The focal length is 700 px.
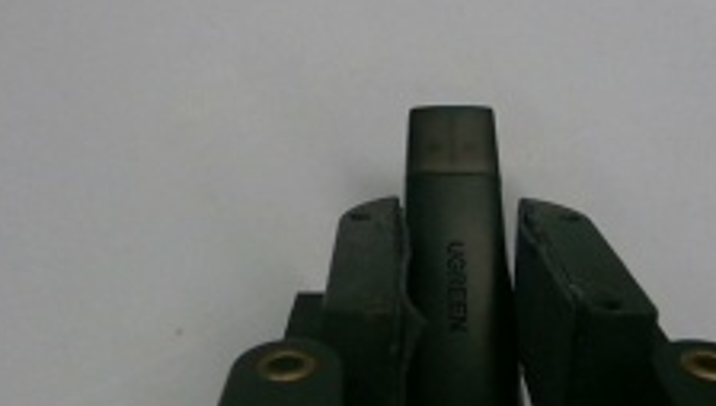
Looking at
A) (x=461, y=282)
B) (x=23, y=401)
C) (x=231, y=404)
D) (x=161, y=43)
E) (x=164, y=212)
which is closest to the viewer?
(x=231, y=404)

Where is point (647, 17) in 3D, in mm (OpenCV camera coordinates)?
(73, -46, 170)

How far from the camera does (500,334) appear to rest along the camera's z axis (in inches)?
3.42

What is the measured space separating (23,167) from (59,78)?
26 mm

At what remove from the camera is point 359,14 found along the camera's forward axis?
0.566ft

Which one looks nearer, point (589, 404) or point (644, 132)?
point (589, 404)

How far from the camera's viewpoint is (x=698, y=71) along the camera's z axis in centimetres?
15.9

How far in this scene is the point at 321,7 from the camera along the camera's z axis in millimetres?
174

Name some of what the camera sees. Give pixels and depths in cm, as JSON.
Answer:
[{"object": "small dark oblong plastic adapter", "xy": [455, 270], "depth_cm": 9.0}]

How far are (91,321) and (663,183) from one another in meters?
0.12

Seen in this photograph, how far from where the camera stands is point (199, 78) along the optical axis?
162mm

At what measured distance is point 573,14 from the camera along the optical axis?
0.562ft

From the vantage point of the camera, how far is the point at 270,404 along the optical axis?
0.06 meters

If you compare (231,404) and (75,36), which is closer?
(231,404)

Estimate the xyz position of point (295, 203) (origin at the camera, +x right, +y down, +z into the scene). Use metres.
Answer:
(-0.012, 0.000, 0.141)

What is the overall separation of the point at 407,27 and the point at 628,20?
0.06 meters

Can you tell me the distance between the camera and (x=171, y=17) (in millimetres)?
174

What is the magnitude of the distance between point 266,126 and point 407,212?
0.206 ft
